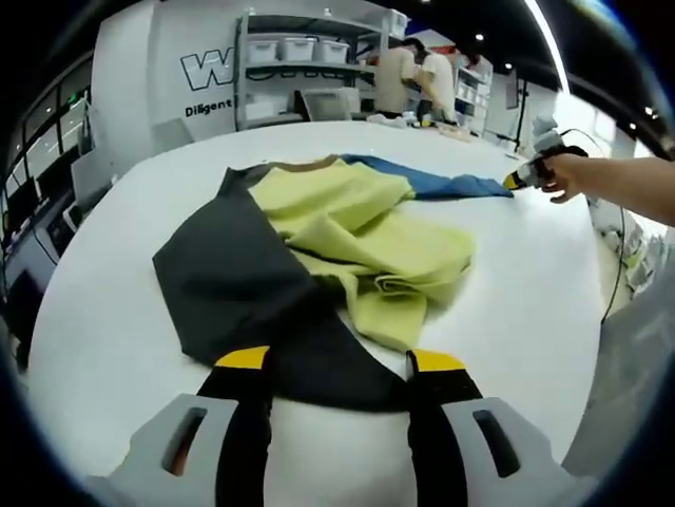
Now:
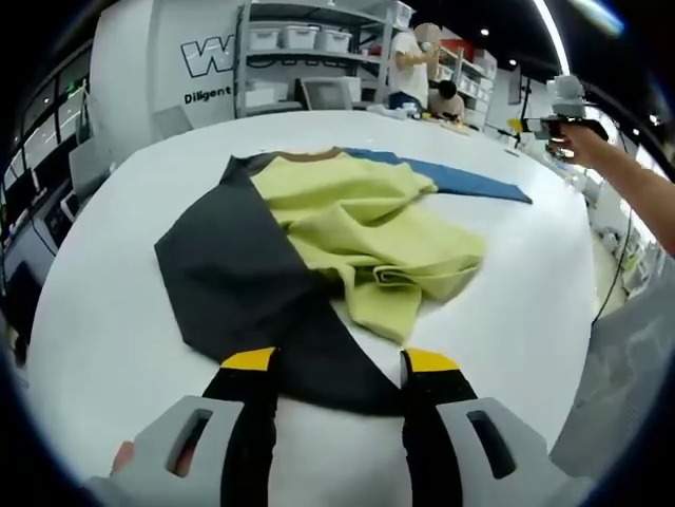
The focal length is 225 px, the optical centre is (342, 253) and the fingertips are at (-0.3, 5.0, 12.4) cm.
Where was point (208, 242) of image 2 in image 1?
[206, 253]
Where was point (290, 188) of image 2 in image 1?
[287, 198]
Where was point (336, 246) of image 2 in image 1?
[335, 255]
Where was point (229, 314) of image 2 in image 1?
[228, 324]
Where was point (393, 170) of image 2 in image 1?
[389, 178]
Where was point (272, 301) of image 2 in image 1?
[271, 311]
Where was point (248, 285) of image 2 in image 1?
[247, 295]
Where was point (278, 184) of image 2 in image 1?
[276, 194]
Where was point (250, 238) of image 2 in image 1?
[248, 248]
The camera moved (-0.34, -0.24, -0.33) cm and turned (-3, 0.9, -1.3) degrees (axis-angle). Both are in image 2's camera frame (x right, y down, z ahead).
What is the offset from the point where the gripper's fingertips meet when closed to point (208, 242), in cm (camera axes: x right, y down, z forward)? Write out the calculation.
Same point in image 1: (206, 253)
Lens distortion: too large to triangulate
Depth ≈ 17.0 cm
Right of the camera ≈ -11.7 cm
Down from the camera ≈ -1.0 cm
From the fingertips = (right, down, depth) - fingertips = (-11.7, -1.0, 17.0) - (-0.3, 5.0, 12.4) = (-11.4, -6.0, 4.6) cm
Would closing now pinch that exact spot? no
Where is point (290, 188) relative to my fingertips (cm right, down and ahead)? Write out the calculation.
Same point in image 1: (287, 198)
Lens distortion: small
Without the rotation = (287, 198) rotated by (3, -0.9, 1.3) degrees = (284, 184)
Disparity in x = 284 - 290 = -6 px, too small to triangulate
Depth ≈ 24.9 cm
Right of the camera ≈ -6.0 cm
Down from the camera ≈ -7.5 cm
From the fingertips = (right, down, depth) - fingertips = (-6.0, -7.5, 24.9) - (-0.3, 5.0, 12.4) = (-5.7, -12.5, 12.5) cm
Would closing now pinch that exact spot? no
